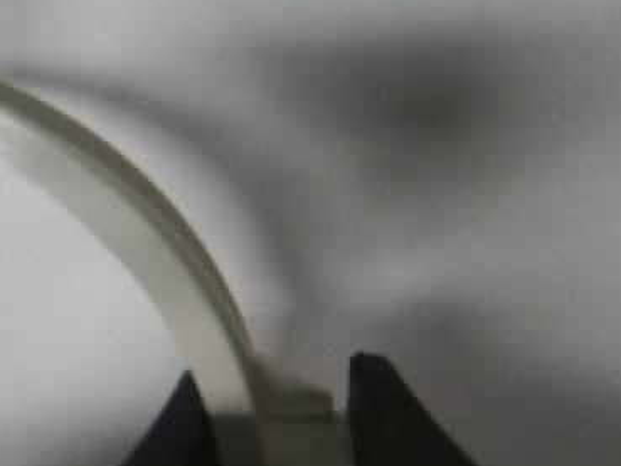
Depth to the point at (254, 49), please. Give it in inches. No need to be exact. 6 inches
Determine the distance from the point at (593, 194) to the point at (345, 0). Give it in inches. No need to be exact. 2 inches
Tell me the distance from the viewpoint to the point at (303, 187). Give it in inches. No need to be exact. 6 inches
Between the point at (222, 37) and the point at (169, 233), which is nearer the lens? the point at (169, 233)
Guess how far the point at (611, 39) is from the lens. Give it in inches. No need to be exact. 6 inches
